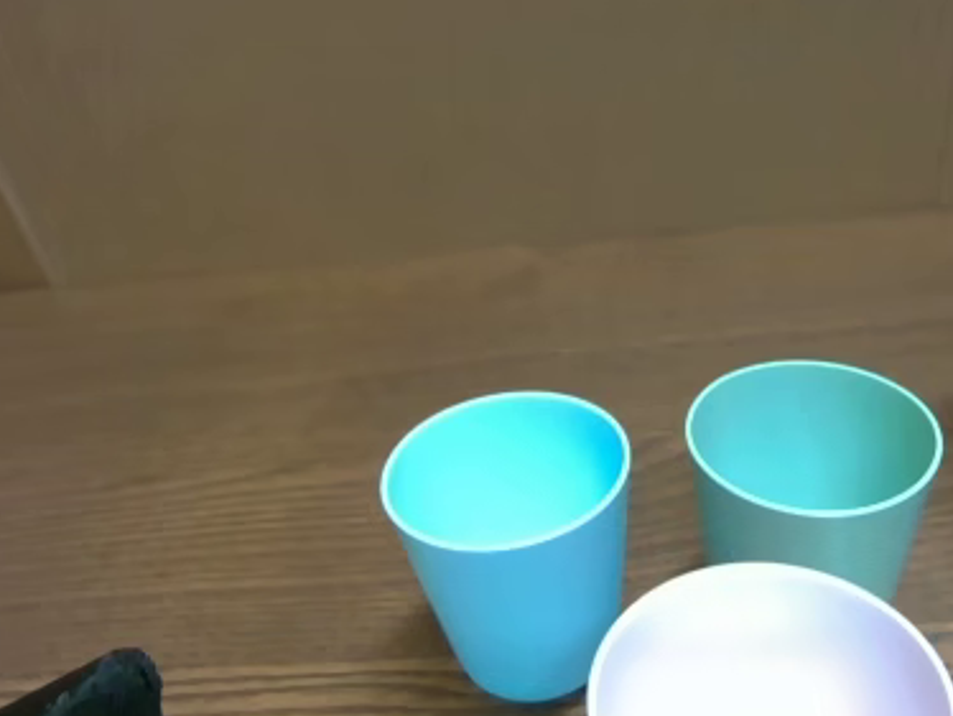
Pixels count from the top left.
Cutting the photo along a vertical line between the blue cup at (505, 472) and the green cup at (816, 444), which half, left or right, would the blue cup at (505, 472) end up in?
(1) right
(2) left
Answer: 2
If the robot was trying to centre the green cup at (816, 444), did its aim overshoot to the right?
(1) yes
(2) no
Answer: 2
